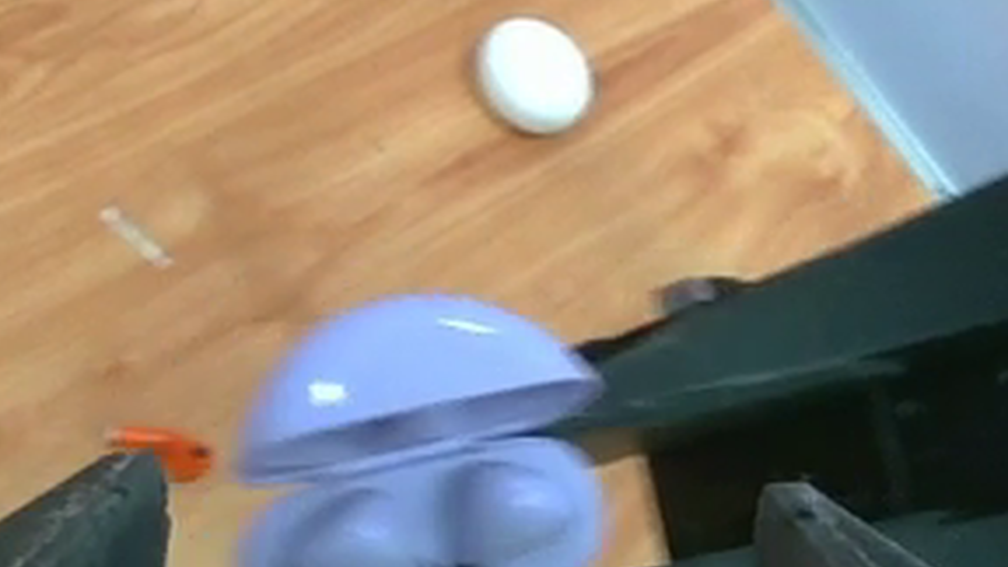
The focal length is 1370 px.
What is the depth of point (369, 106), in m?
0.519
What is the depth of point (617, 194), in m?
0.568
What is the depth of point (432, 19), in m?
0.556
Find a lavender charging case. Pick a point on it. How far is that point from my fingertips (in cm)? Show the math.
Where the fingertips would meet: at (448, 497), depth: about 14.9 cm
Lavender charging case: at (421, 516), depth: about 17.1 cm
Forward = object depth - fingertip depth = 17.1 - 14.9 = 2.2 cm
Right of the fingertips: about -0.3 cm
Down from the fingertips: about 0.5 cm
Straight-line distance = sqrt(forward^2 + right^2 + down^2) = sqrt(2.2^2 + (-0.3)^2 + 0.5^2) = 2.3 cm
